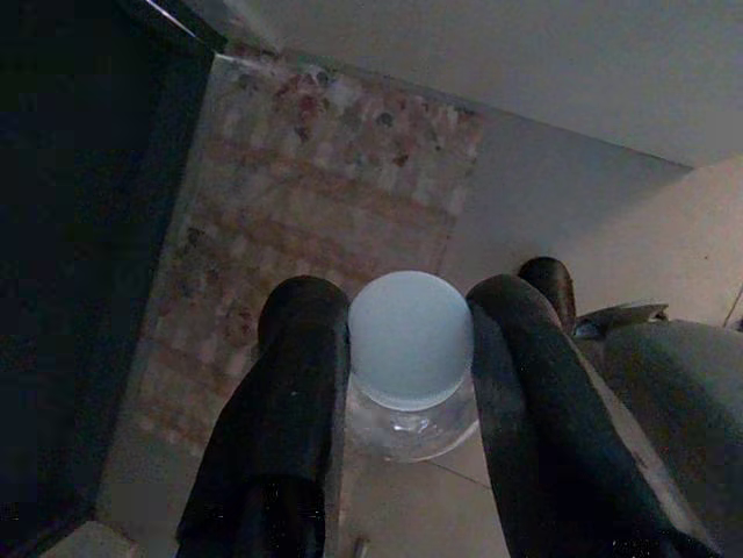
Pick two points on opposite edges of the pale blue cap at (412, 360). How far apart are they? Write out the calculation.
Physical span ~ 2.8 cm
Endpoints: (407, 270), (416, 410)
Span in the image = sqrt((416 - 407)**2 + (410 - 270)**2) = 140 px
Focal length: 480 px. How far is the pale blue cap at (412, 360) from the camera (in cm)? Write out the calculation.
Distance from the camera = focal length * physical span / span in the image = 480 * 2.8 / 140 = 9.6 cm
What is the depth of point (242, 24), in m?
0.61
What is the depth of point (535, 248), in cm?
63.6
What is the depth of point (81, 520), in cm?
83.5
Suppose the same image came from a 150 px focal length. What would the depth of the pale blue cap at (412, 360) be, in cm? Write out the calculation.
Distance from the camera = focal length * physical span / span in the image = 150 * 2.8 / 140 = 3.0 cm
